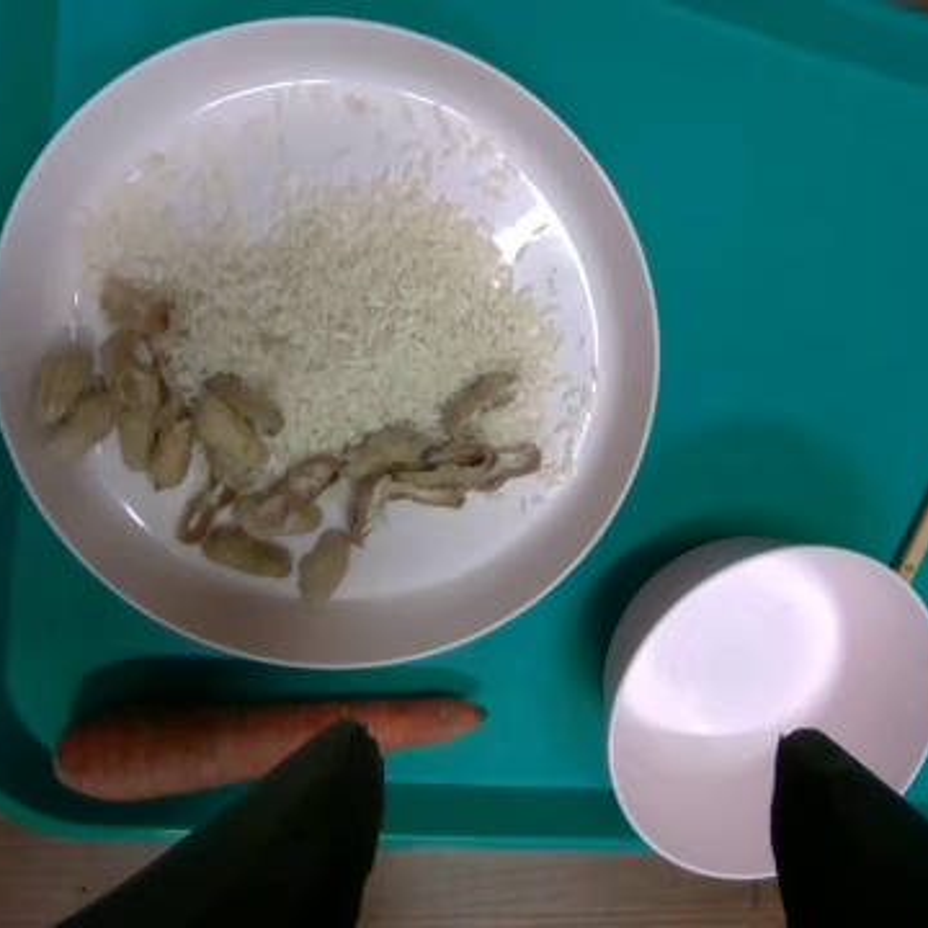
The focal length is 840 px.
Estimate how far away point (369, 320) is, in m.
0.244
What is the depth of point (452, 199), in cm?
25.0
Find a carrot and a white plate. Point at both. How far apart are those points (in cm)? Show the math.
Carrot: pixel (155, 751), depth ≈ 25.0 cm
White plate: pixel (323, 99), depth ≈ 23.5 cm
Difference across the image ≈ 19.7 cm
Depth difference = 25.0 − 23.5 = 1.5 cm
Total distance = √(difference across the image² + depth difference²) = √(19.7² + 1.5²) = 19.8 cm
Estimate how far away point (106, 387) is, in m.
0.235
